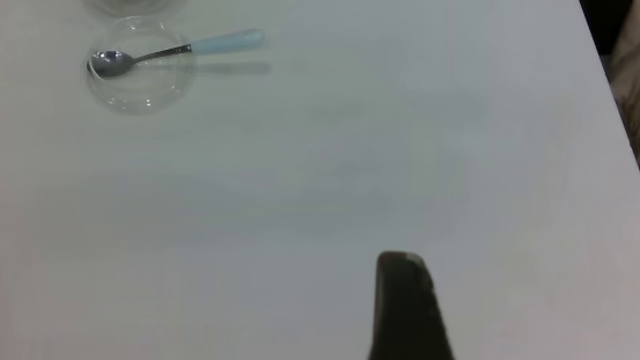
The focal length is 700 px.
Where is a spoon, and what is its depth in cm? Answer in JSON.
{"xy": [110, 63], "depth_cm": 56.7}
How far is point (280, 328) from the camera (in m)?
0.458
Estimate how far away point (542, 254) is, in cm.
47.9
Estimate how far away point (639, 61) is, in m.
0.756
